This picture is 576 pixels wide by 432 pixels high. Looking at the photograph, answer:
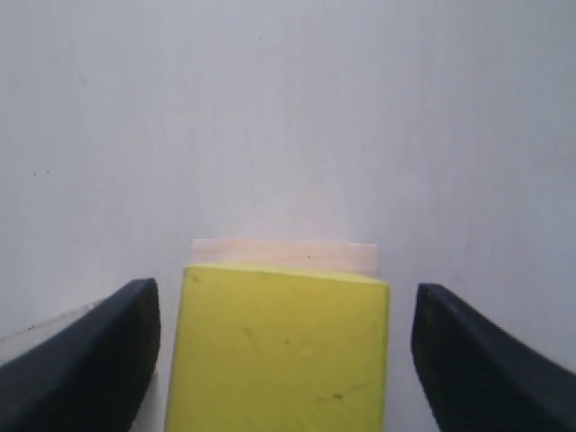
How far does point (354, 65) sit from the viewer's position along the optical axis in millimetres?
279

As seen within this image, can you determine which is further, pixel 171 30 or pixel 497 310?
pixel 171 30

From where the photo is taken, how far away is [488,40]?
0.280 metres

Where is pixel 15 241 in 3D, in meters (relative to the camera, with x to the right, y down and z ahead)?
(-0.161, 0.027, 0.267)

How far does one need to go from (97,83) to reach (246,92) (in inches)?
3.66

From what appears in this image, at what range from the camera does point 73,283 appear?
0.263 metres

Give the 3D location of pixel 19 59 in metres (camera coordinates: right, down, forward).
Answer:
(-0.168, -0.086, 0.282)

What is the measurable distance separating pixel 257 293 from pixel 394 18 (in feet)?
0.737

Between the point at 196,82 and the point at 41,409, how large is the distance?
0.780 feet

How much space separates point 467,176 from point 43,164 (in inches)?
10.14

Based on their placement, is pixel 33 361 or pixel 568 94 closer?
pixel 33 361

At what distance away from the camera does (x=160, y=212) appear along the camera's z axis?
26.8 centimetres

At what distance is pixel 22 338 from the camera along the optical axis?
213 millimetres

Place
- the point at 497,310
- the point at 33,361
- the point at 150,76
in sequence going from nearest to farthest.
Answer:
the point at 33,361
the point at 497,310
the point at 150,76

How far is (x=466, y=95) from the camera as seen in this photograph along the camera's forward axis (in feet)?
0.903

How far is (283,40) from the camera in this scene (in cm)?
28.2

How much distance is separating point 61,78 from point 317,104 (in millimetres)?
161

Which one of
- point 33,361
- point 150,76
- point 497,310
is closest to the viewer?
point 33,361

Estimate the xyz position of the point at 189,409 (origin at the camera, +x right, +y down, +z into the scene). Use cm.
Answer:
(-2.6, 5.7, 12.1)

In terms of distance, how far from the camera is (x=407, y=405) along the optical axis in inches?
9.93

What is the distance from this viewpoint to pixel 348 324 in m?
0.123
